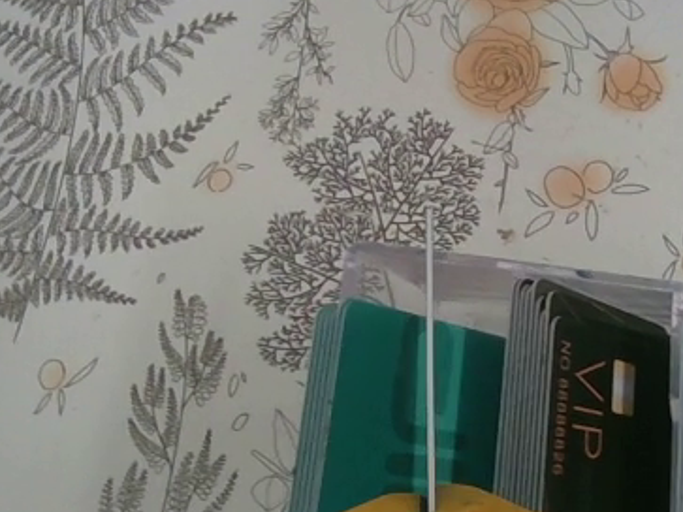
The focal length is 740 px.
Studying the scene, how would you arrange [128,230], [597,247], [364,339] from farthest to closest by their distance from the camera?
1. [128,230]
2. [597,247]
3. [364,339]

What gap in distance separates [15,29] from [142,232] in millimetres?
89

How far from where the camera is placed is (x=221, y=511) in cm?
20.2

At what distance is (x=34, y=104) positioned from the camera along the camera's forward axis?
0.248 m

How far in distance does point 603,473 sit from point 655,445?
0.021 m

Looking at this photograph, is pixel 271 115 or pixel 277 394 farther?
pixel 271 115

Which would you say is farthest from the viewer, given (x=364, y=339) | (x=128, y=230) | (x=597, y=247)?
(x=128, y=230)

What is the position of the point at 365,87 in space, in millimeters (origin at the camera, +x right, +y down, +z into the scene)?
(8, -52, 228)

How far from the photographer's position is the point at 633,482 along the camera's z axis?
148 millimetres

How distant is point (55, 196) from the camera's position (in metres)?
0.237

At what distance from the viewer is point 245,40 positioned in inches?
9.46

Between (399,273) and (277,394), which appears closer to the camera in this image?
(399,273)

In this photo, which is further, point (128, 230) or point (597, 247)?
point (128, 230)

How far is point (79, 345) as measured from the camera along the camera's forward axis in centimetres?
22.2

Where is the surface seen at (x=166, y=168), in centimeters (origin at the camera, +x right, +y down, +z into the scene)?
(-5.3, -2.7, 23.3)

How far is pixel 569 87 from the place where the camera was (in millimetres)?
216

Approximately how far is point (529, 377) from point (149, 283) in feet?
0.414

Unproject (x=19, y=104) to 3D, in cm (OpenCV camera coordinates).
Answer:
(-10.3, -4.9, 24.9)

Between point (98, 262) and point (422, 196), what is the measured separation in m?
0.098

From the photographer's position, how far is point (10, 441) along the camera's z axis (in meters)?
0.218

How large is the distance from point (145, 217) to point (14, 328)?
0.050 m

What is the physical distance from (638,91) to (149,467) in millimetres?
176

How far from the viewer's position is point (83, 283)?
0.227 m
